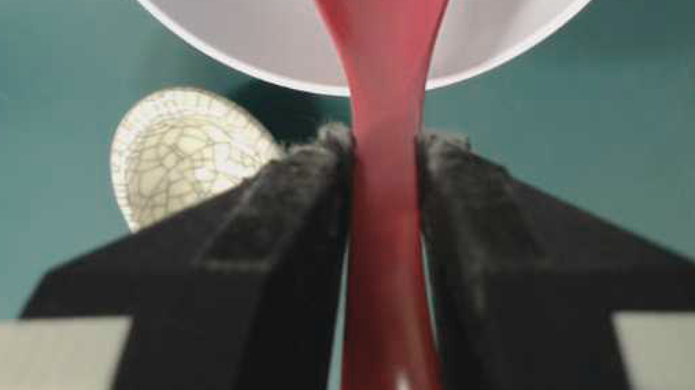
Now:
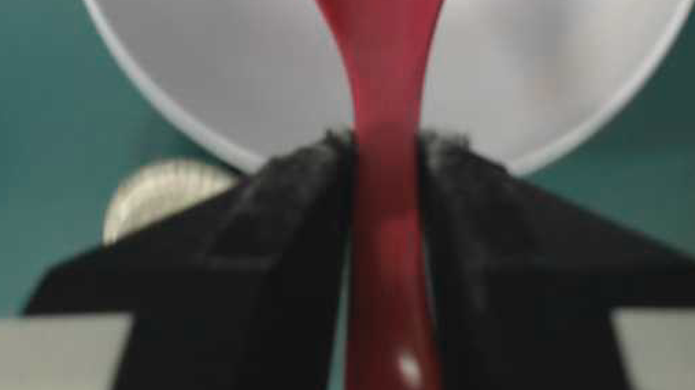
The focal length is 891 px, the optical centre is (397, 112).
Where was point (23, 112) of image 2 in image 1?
[32, 45]
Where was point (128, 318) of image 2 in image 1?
on the gripper
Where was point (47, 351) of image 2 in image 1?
on the gripper
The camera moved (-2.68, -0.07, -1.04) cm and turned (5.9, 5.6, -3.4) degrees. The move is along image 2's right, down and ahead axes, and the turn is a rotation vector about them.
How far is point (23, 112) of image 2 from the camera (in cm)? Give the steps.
Match in image 1: (32, 45)
Lens distortion: small
Without the rotation = (32, 45) rotated by (-5.9, -5.6, 3.4) degrees = (-71, 111)
Shift in x = -71 - 23 = -94 px
Pixels from centre = -71 - 397 = -468 px
Depth = (focal length × move right - pixels from centre × move ahead) / shift = (891 × (-2.68) - (-468) × (-1.04)) / (-94) = (-2387.88 - 486.72) / (-94) = -2874.6 / (-94) = 30.6 cm
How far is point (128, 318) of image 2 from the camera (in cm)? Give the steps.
Match in image 1: it moves with the camera, so can't triangulate
Depth by eye ≈ 7.7 cm
